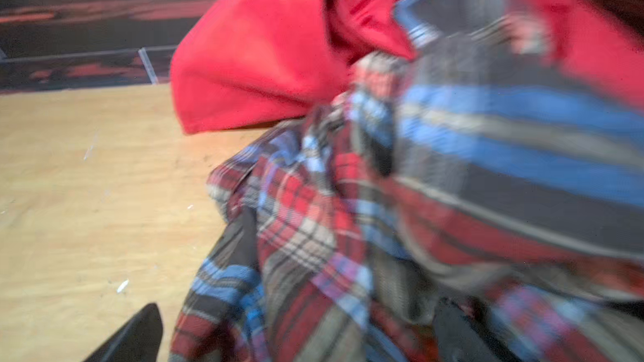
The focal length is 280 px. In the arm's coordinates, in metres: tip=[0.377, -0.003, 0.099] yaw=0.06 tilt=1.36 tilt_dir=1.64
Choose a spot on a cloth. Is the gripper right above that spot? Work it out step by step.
Cloth: pixel (265, 55)
Going straight down, the gripper lands at: (290, 334)
Offset right in the image ≈ -0.015 m
Offset up in the image ≈ 0.168 m
Image right, in the arm's axes = (cos(yaw), sin(yaw)) = (cos(0.06), sin(0.06)) = (0.998, 0.060)
Image up, in the arm's axes = (-sin(yaw), cos(yaw)) = (-0.060, 0.998)
Move = offset right × image right + offset up × image up = -0.015 × (0.998, 0.060) + 0.168 × (-0.060, 0.998) = (-0.025, 0.167) m
Goal = tip + move = (0.377, -0.003) + (-0.025, 0.167) = (0.352, 0.164) m
Distance to move = √((-0.025)² + 0.167²) = 0.169 m
Lined up (within 0.02 m)? 0.169 ≥ 0.02, so no
